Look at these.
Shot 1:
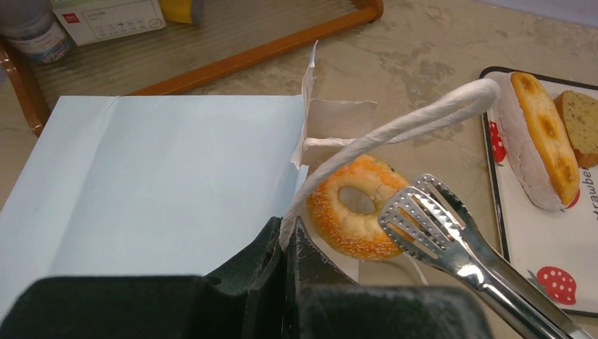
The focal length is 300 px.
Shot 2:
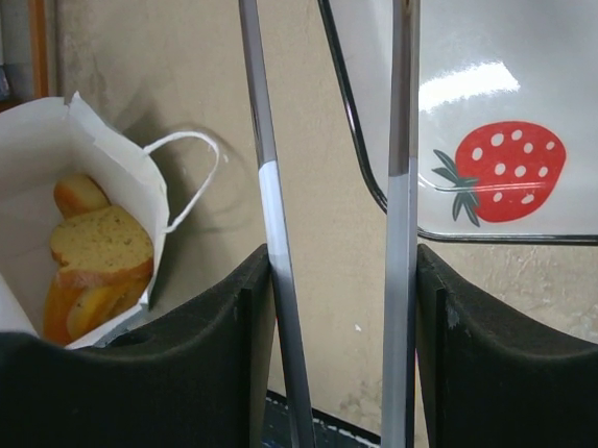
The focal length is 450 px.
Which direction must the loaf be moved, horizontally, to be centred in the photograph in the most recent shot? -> right
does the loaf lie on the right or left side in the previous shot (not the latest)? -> right
